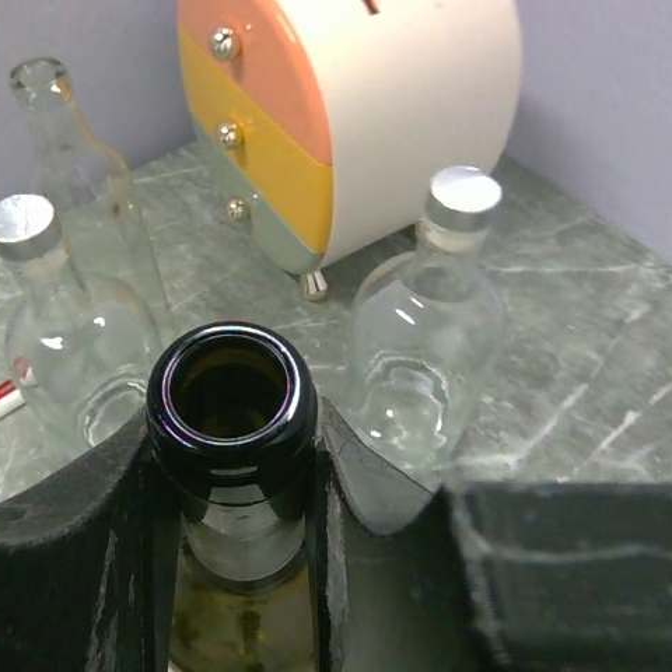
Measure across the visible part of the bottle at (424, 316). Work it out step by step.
Physical size ~ 8.6 cm
Edges: (359, 291), (500, 346)
Size in the image = sqrt((500 - 359)**2 + (346 - 291)**2) = 151 px
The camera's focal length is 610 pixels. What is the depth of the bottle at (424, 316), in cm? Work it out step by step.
Distance = focal length * physical size / size in the image = 610 * 8.6 / 151 = 34.7 cm
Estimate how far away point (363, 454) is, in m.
0.102
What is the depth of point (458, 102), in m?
0.412
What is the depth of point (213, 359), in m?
0.107
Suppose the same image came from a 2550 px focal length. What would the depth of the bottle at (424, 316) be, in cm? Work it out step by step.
Distance = focal length * physical size / size in the image = 2550 * 8.6 / 151 = 145.2 cm
